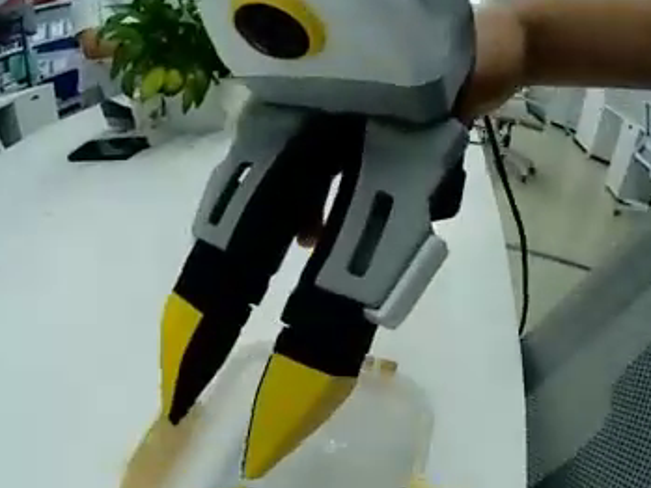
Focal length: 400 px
Of the surface at <584, 257> and the surface at <620, 367>, the lower depth value goes to the surface at <620, 367>.
Of the surface at <409, 472> and the surface at <349, 15>, the lower depth value goes to the surface at <349, 15>.
Of the surface at <441, 310> and the surface at <101, 399>, the lower depth value goes to the surface at <101, 399>.
The direct distance between the surface at <101, 399> and the surface at <620, 367> works out to 36.8 cm.
In the real scene, the surface at <441, 310> and the surface at <409, 472> are separated by 16.1 cm, point to point.
The surface at <549, 347> lies at roughly 28.5 cm from the camera.
Straight-line distance, the surface at <549, 347> to the surface at <584, 257>: 211.3 cm.
